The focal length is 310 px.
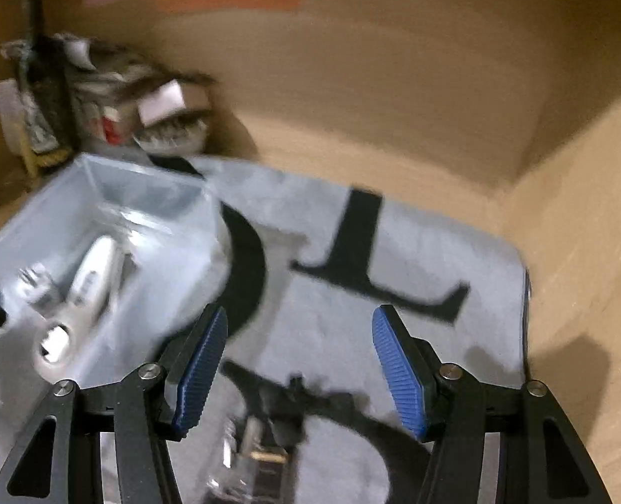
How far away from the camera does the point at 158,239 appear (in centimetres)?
27.5

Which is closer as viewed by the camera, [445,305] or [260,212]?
[445,305]

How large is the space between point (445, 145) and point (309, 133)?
17.9 cm

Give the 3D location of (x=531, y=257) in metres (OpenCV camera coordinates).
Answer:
(0.236, 0.009, 0.269)

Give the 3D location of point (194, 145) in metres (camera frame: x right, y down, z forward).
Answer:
(-0.149, -0.136, 0.361)

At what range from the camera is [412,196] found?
40.8 centimetres

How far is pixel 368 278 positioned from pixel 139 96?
0.36m

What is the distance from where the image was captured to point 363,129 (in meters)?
0.37

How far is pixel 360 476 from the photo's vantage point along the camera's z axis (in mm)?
161

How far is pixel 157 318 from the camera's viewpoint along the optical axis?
0.22 m

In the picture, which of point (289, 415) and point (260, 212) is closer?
point (289, 415)

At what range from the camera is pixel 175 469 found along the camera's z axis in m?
0.15

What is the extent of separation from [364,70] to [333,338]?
29.4cm

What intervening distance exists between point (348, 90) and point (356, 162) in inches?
3.90

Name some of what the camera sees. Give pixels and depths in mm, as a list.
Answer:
- bin [106, 225]: 278 mm

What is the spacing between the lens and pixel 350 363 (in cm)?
22.1

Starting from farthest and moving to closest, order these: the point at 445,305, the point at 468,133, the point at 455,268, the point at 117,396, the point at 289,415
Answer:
the point at 468,133, the point at 455,268, the point at 445,305, the point at 289,415, the point at 117,396

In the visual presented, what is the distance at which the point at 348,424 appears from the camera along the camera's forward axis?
0.615 feet
